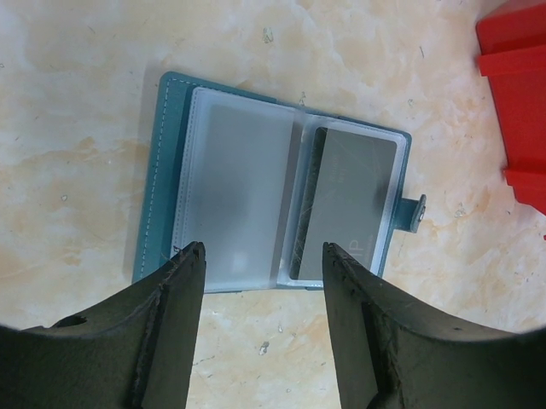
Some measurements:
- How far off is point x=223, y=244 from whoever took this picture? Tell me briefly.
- The camera is 0.181 meters from point x=223, y=244.
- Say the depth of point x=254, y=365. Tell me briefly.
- 0.222 meters.
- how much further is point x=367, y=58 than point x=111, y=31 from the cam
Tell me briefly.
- Looks like 0.059 meters.
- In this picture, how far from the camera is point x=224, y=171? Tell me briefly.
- 0.173 meters from the camera.
